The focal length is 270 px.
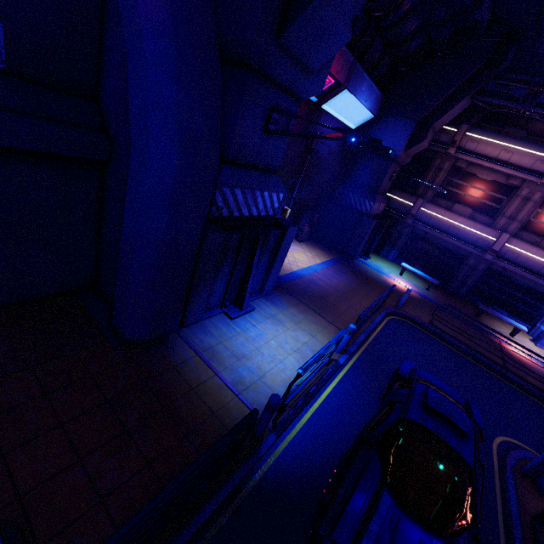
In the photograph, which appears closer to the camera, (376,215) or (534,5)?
(534,5)

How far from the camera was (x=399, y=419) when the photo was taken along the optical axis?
514cm

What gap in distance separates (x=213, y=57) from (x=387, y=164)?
14.0 m

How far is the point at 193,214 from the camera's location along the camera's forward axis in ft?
17.7

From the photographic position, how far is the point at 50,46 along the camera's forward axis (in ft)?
15.6

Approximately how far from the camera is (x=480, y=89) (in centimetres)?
1371

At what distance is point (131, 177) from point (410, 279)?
17.9m

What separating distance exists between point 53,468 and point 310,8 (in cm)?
878

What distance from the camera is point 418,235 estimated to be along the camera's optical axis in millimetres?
19531

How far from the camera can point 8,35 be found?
172 inches

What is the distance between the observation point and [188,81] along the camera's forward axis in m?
4.36

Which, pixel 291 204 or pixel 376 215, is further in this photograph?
pixel 376 215

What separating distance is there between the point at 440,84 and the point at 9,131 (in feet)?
56.6

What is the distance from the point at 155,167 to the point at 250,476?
5.66m

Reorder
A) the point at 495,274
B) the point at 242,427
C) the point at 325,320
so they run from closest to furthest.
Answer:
1. the point at 242,427
2. the point at 325,320
3. the point at 495,274

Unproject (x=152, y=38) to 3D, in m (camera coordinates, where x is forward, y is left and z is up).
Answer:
(4.02, 1.77, 3.45)

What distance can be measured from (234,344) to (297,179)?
34.2 feet

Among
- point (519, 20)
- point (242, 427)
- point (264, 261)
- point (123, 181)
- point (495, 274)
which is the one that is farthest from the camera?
point (495, 274)

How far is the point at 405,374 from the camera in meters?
6.80

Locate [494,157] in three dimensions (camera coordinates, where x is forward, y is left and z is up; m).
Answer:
(15.74, -12.86, 6.62)

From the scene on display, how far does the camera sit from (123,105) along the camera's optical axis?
516 centimetres

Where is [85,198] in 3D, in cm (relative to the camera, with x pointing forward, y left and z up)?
(604, 415, 163)

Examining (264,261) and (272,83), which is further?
(264,261)
